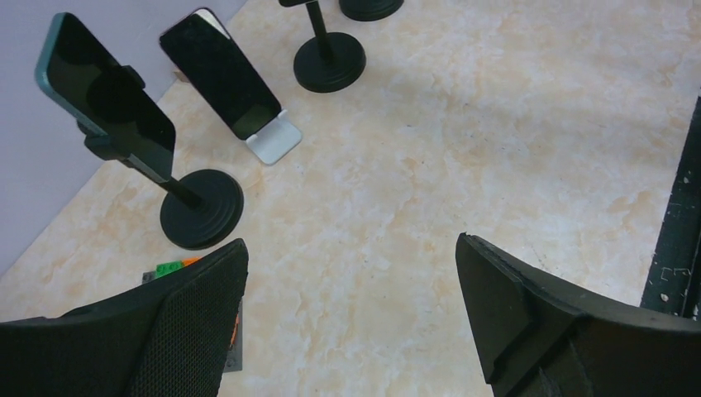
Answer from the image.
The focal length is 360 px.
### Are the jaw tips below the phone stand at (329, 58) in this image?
yes

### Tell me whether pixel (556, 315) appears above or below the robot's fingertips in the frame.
below

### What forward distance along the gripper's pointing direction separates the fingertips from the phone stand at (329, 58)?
42cm

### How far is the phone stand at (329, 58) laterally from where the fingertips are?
4cm to the left

